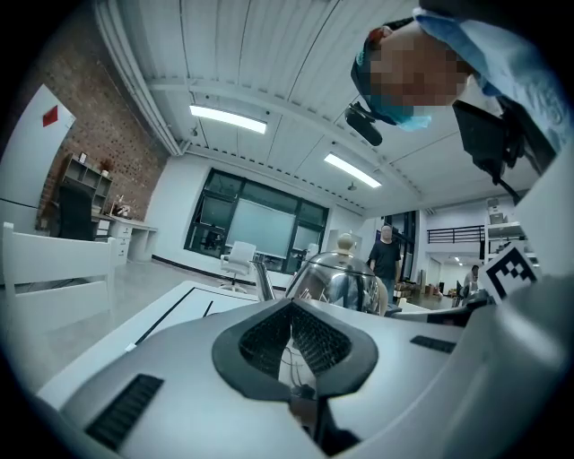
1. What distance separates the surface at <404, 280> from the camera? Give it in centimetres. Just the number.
524.5
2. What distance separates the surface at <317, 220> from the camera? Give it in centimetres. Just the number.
415.6
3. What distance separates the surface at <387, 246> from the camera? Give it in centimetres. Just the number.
198.9
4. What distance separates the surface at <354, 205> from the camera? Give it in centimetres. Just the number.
413.8
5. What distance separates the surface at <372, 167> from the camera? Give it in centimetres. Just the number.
228.0
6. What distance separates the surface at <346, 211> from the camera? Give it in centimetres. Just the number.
413.5
